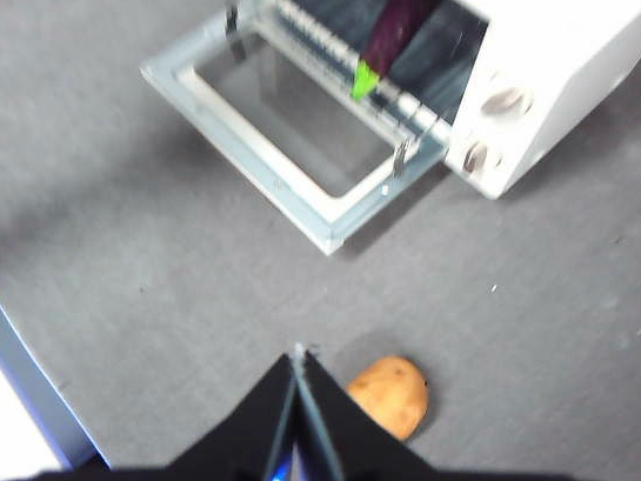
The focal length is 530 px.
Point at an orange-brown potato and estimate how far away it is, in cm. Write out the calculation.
Pixel: (389, 389)
Edge pixels: (368, 367), (420, 419)
Size in pixels = √((420 - 368)² + (419 - 367)²) = 74 px
Physical size ≈ 5.8 cm
Distance from the camera = focal length · physical size / size in pixels = 530 · 5.8 / 74 = 41.5 cm
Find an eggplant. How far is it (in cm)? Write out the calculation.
Pixel: (408, 7)
Edge pixels: (372, 27), (403, 50)
Size in pixels = √((403 - 372)² + (50 - 27)²) = 39 px
Physical size ≈ 3.5 cm
Distance from the camera = focal length · physical size / size in pixels = 530 · 3.5 / 39 = 47.6 cm
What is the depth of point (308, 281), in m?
0.52
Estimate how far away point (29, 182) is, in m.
0.57
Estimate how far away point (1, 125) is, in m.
0.60
